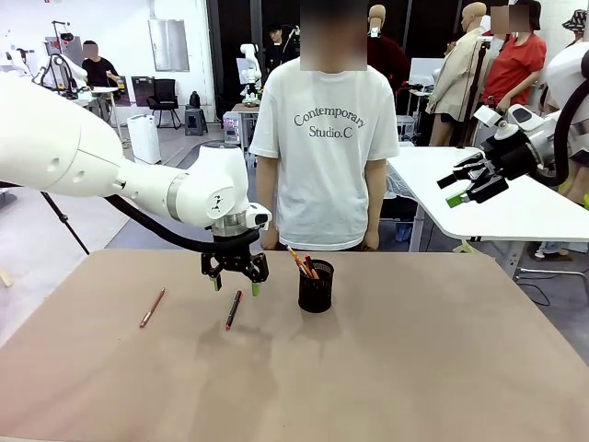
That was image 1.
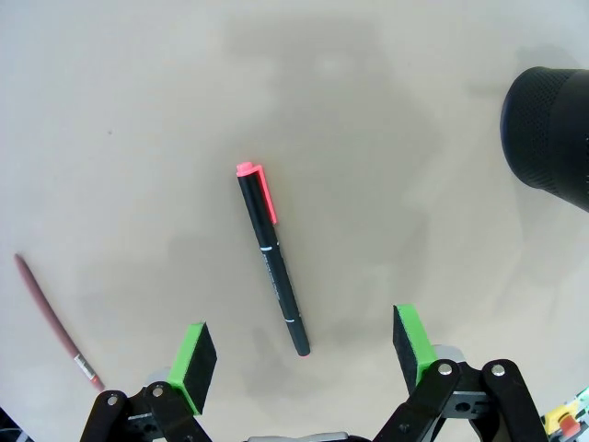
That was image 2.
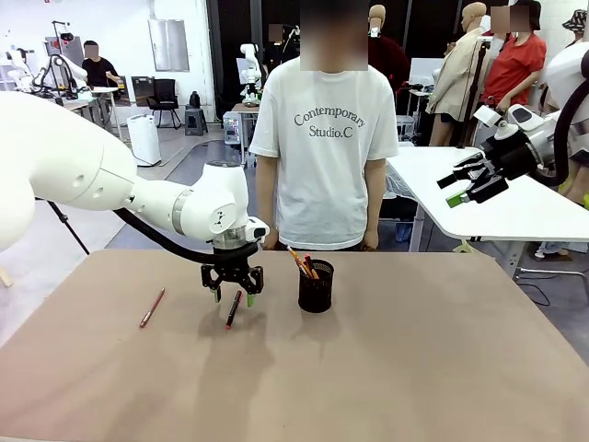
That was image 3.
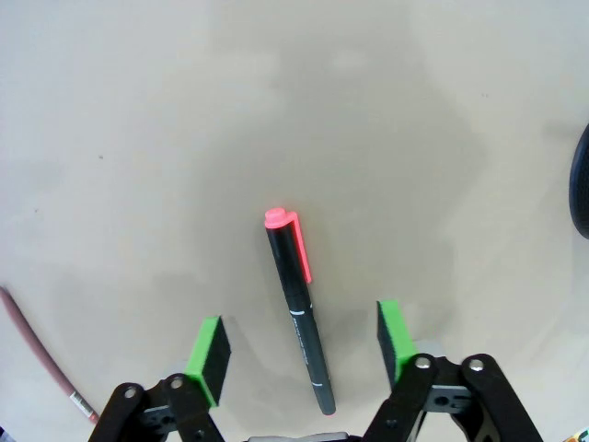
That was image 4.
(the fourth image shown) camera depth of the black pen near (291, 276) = 14.2 cm
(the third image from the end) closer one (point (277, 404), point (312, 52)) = Point (312, 52)
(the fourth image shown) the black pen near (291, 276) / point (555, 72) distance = 15.9 cm
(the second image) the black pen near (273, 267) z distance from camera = 19.1 cm
